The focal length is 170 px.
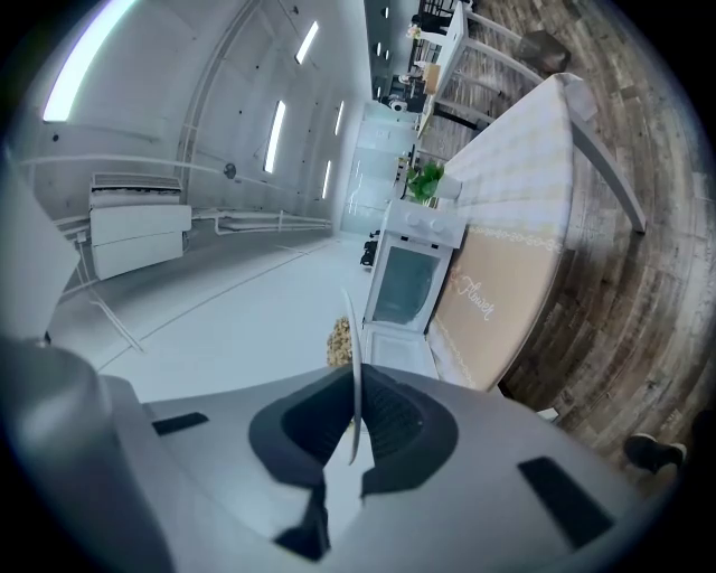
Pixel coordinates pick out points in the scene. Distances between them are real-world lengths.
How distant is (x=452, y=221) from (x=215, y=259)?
255.5cm

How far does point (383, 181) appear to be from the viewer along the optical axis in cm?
490.7

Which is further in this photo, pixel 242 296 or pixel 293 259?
pixel 293 259

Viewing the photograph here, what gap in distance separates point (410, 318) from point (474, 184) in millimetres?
521

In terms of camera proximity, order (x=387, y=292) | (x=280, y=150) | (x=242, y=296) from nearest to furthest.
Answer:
(x=387, y=292) < (x=242, y=296) < (x=280, y=150)

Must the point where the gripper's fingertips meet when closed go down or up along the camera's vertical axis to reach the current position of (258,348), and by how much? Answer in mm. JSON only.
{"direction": "down", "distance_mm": 282}

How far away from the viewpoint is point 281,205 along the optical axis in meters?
4.091

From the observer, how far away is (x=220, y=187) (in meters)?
2.071

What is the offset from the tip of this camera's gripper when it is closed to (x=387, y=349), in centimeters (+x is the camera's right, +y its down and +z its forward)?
(10.3, 15.6, 41.0)

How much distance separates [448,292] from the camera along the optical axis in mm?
523

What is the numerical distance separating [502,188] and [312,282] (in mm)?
1683

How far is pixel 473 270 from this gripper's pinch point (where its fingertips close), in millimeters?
441

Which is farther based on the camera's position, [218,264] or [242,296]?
[218,264]

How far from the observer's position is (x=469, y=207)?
0.458 meters

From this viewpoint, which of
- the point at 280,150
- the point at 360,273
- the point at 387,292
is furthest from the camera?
the point at 280,150

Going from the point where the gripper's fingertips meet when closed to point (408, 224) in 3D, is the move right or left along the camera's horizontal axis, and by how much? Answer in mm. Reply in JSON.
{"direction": "right", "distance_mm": 154}

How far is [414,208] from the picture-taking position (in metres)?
0.445

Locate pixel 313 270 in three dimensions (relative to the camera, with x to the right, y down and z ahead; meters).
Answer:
(-0.568, -0.185, 2.146)

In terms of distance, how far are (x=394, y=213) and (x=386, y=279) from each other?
0.723 feet

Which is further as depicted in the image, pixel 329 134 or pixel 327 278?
pixel 329 134

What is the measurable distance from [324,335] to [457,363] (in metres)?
0.795

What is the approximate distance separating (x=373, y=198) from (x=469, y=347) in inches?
219.82

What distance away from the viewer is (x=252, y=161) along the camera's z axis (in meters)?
2.525

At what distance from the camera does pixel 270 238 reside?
11.899 feet

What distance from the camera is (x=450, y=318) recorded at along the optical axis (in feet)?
1.542

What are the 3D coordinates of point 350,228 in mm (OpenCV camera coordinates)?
(-232, -1865, 5498)

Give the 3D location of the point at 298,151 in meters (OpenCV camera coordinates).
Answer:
(-1.672, -3.739, 3.896)
